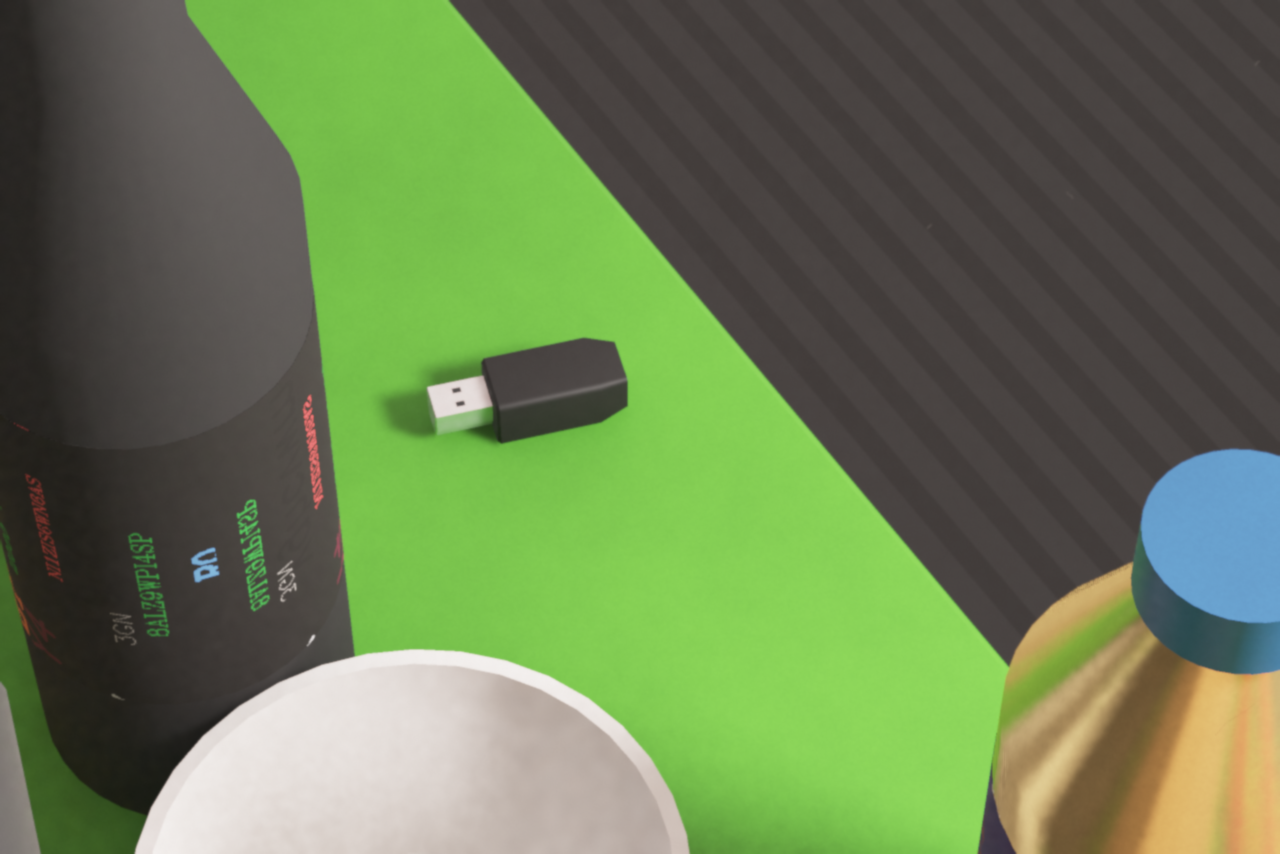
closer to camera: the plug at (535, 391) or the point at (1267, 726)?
the point at (1267, 726)
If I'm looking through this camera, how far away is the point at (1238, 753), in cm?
49.7 centimetres
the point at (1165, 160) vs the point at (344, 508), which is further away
the point at (1165, 160)
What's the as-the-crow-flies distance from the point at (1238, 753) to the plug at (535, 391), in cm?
22.9 centimetres
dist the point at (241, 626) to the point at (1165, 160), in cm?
121.5 centimetres
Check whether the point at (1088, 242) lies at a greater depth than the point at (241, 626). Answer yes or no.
yes
